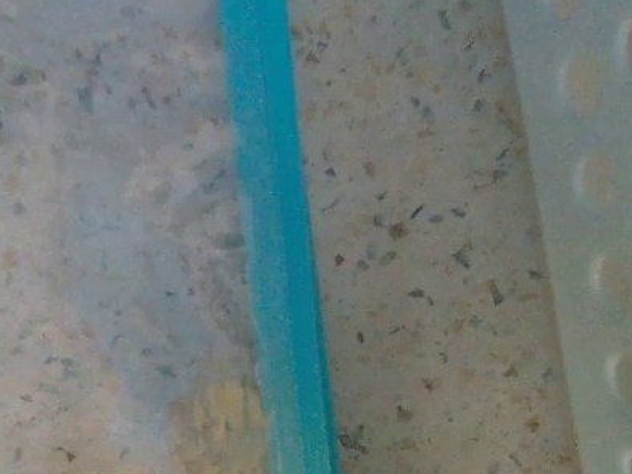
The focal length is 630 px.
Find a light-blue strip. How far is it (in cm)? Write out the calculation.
Location: (253, 8)
Opposite edges: (251, 285), (316, 278)
Span in the image = sqrt((316 - 251)^2 + (285 - 278)^2) = 65 px
True span: about 1.2 cm
Distance = focal length * true span / span in the image = 630 * 1.2 / 65 = 11.6 cm
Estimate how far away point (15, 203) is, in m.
0.109
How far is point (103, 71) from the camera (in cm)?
10.9
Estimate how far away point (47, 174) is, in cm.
10.9
